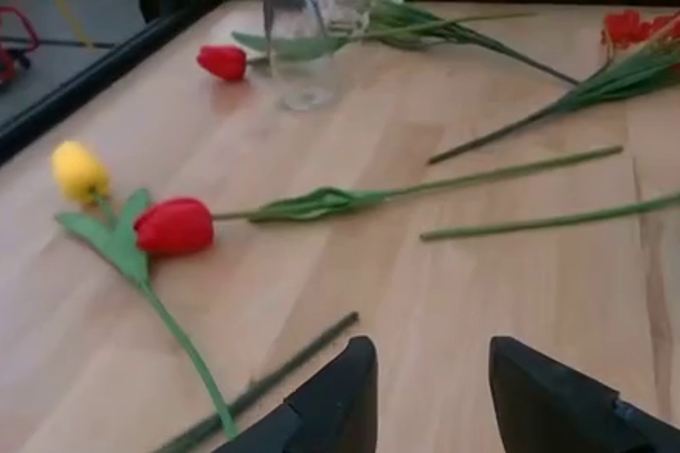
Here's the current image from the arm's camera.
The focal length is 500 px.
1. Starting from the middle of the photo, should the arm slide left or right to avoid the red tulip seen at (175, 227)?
right
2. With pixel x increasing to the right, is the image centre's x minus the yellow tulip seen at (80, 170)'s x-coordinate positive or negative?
positive
